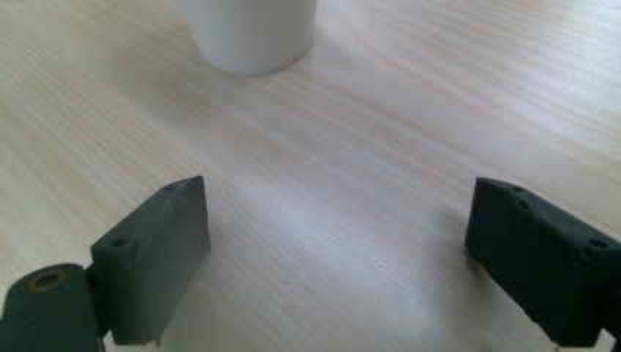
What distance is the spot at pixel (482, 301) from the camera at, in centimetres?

9.8 centimetres.

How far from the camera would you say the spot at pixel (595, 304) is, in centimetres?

6.0 centimetres.

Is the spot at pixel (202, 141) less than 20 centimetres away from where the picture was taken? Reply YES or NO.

YES.

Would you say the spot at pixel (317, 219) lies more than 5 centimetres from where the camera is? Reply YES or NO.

YES.

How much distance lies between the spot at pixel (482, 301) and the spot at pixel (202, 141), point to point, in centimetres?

11.2 centimetres.

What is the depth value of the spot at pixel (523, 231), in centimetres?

7.2 centimetres.

